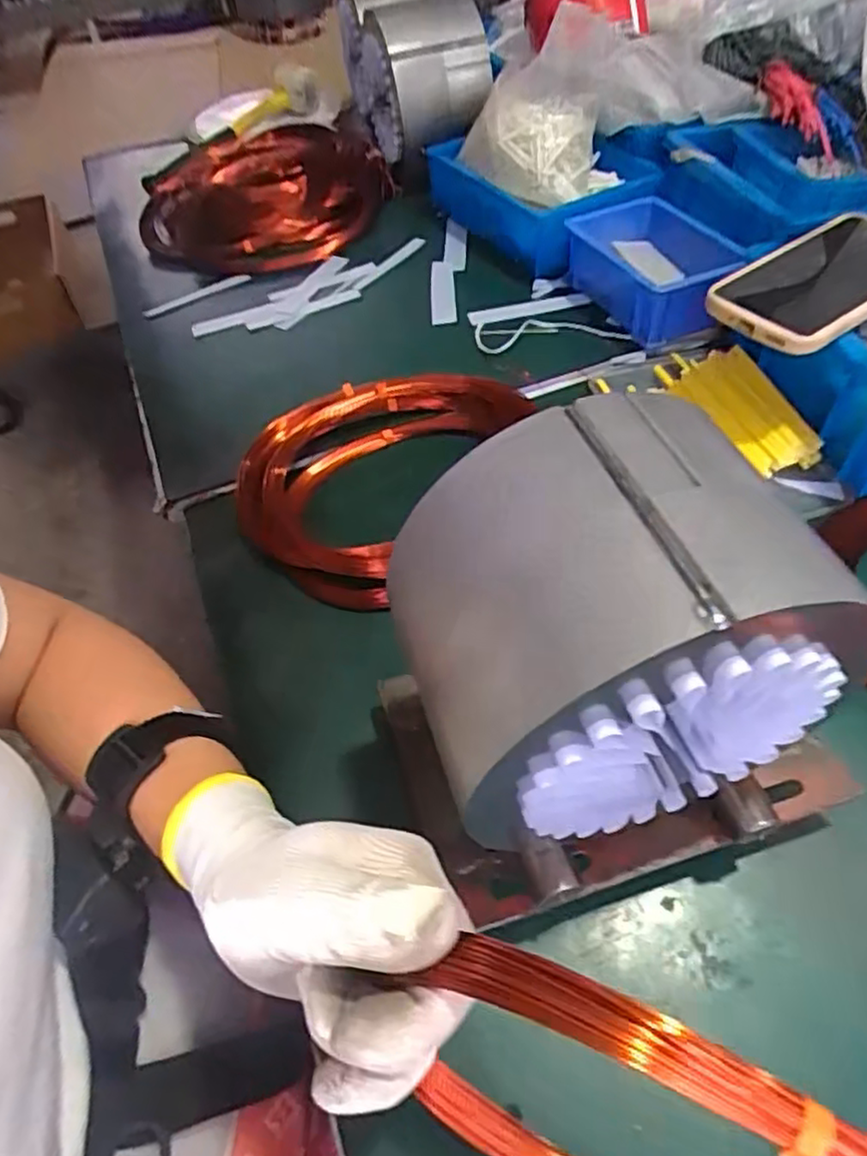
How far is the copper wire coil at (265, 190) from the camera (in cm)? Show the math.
Endpoints: (139, 232), (387, 175)
True size ≈ 28.2 cm
Apparent size = √((387 − 139)² + (232 − 175)²) = 254 px
Focal length ≈ 680 px
Distance from the camera = focal length × true size / apparent size = 680 × 28.2 / 254 = 75.5 cm
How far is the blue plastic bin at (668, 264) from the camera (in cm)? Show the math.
Endpoints: (567, 234), (712, 322)
True size ≈ 14.3 cm
Apparent size = √((712 − 567)² + (322 − 234)²) = 170 px
Distance from the camera = focal length × true size / apparent size = 680 × 14.3 / 170 = 57.2 cm
